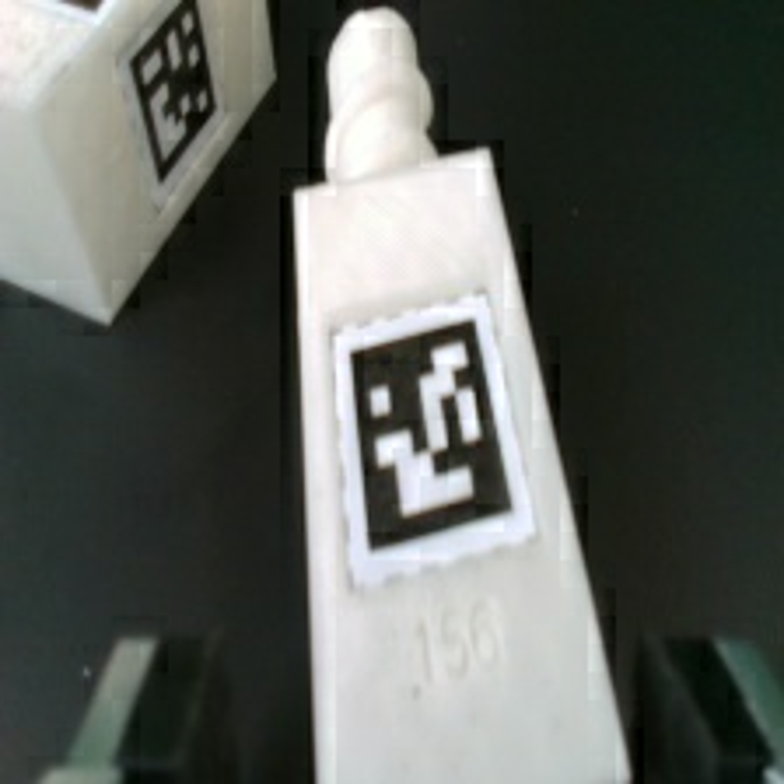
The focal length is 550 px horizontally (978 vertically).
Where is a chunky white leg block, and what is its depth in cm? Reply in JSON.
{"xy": [456, 635], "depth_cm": 6.8}
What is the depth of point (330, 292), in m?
0.088
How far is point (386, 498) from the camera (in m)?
0.075
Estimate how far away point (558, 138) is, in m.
0.152
